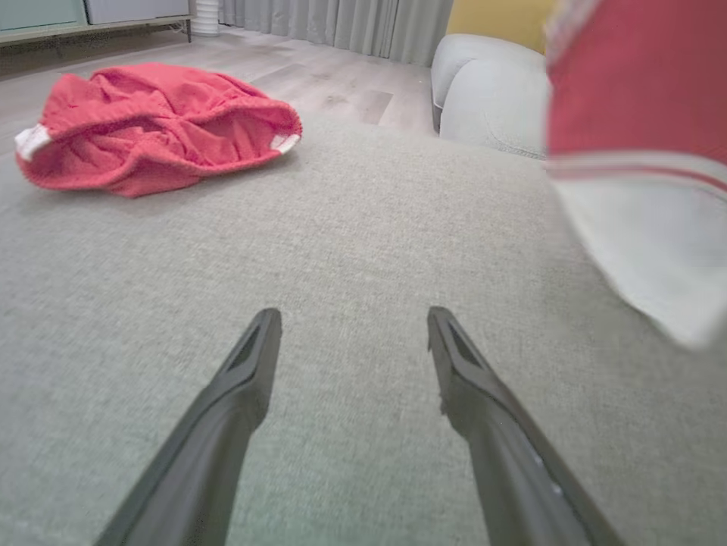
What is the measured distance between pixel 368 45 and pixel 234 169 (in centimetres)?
360.8

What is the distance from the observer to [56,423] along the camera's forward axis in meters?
0.130

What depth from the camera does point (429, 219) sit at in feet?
0.841

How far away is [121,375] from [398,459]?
0.384ft

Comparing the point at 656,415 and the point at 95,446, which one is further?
the point at 656,415

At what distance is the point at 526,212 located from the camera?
0.286 m

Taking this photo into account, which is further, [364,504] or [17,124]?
[17,124]

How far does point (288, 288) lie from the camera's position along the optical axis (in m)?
0.190

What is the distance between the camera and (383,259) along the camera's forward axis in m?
0.217

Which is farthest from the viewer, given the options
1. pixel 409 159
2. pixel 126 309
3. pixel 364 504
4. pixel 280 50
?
pixel 280 50

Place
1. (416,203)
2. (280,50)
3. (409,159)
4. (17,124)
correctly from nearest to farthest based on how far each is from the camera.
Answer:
(416,203) → (409,159) → (17,124) → (280,50)

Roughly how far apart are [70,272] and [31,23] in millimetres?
2040

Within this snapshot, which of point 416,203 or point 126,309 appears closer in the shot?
point 126,309

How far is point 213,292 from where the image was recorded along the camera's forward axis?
0.598 ft

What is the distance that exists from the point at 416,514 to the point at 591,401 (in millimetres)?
98

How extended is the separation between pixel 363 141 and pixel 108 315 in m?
0.275

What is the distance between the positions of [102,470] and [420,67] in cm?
364.8

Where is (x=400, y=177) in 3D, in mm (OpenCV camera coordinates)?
(29, -76, 301)

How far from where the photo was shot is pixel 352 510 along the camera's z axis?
0.412 feet

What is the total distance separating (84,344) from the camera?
153 mm

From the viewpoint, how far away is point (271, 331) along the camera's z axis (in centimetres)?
9.6

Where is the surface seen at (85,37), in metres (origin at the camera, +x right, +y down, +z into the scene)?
(-1.582, -1.343, 2.042)

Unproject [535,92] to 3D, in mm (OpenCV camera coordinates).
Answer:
(406, -425, 895)
